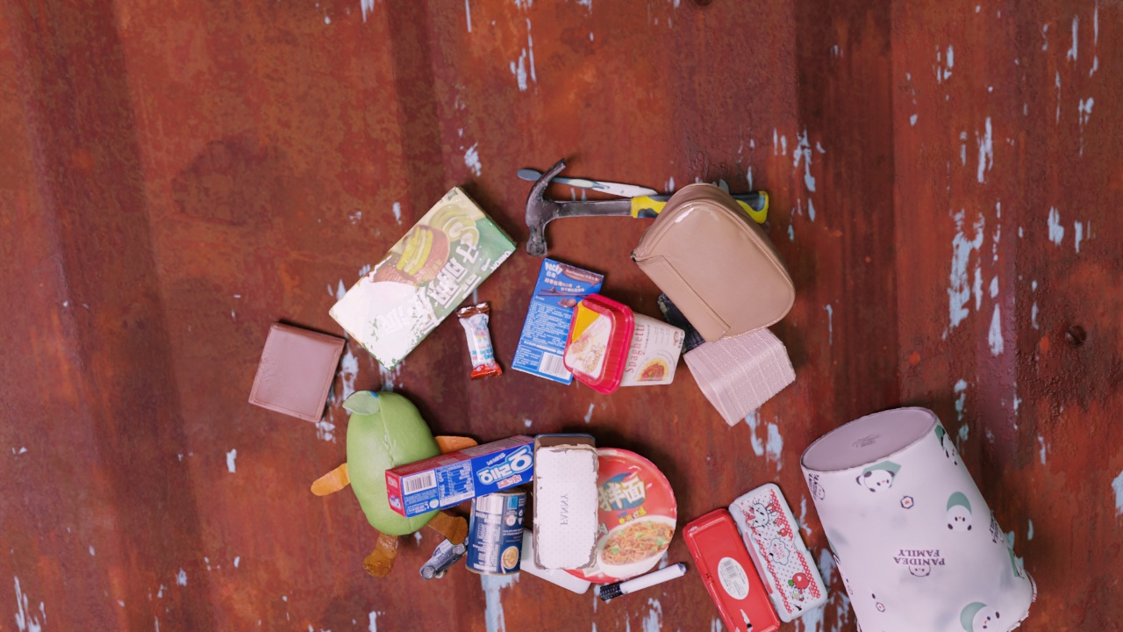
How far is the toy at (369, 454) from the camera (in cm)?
108.5
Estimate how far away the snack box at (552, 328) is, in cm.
109.4
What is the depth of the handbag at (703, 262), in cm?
102.3
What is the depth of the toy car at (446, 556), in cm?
113.0
